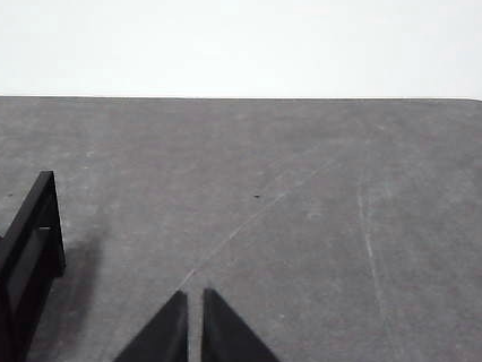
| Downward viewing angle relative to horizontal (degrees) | 27 |
